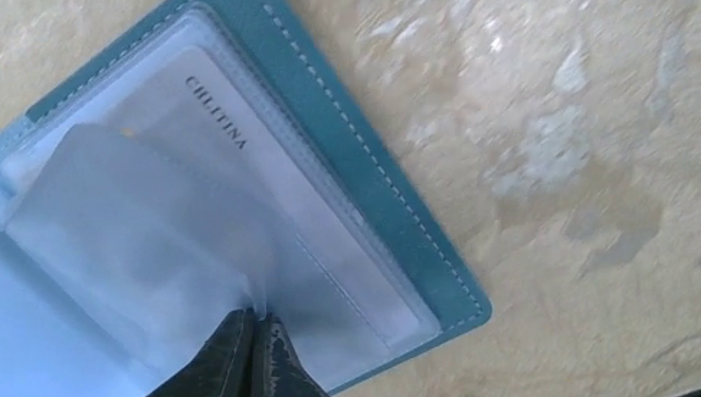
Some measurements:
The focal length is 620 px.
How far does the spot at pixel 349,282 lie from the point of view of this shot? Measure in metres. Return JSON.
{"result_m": 0.148}
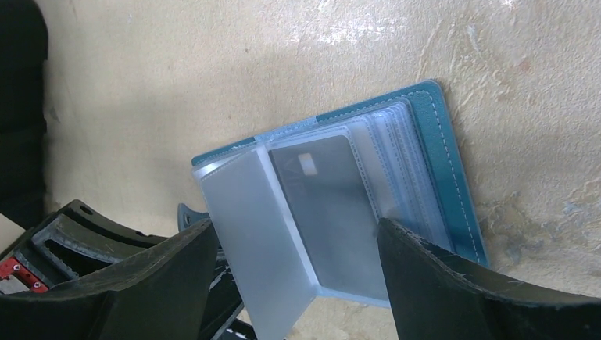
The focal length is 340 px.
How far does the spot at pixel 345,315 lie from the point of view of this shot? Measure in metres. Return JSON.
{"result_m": 0.208}
